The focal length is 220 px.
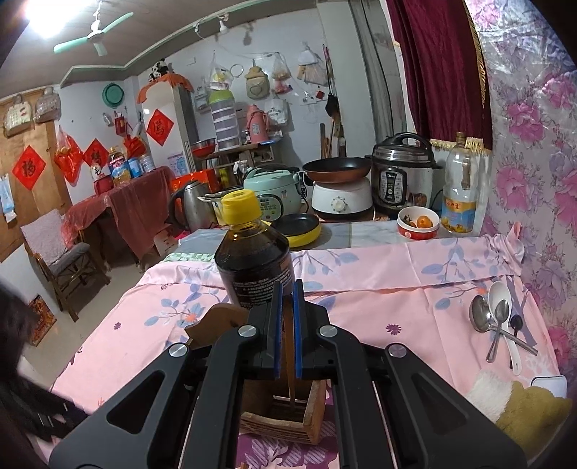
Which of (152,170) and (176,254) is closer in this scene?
(176,254)

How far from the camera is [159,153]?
6.890 ft

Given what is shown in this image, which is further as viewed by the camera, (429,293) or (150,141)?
(150,141)

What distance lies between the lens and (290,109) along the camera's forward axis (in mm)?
2031

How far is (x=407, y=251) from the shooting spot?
0.465m

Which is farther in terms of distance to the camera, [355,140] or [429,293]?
[355,140]

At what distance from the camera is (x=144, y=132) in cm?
223.1

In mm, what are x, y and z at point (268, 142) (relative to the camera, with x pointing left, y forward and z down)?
(179, 1860, -789)

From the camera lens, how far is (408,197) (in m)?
0.662

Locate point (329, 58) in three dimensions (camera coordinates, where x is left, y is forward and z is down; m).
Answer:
(-0.391, 1.643, -1.672)

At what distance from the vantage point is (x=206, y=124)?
2198 millimetres

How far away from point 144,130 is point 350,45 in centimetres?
259.2

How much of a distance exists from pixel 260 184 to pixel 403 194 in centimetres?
49.1

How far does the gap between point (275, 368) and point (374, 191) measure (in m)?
0.781

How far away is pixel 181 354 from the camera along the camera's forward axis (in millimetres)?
62

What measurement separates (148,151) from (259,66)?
5.579 feet

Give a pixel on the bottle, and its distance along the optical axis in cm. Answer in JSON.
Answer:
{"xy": [252, 263], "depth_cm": 18.8}

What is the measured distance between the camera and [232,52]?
5.863ft
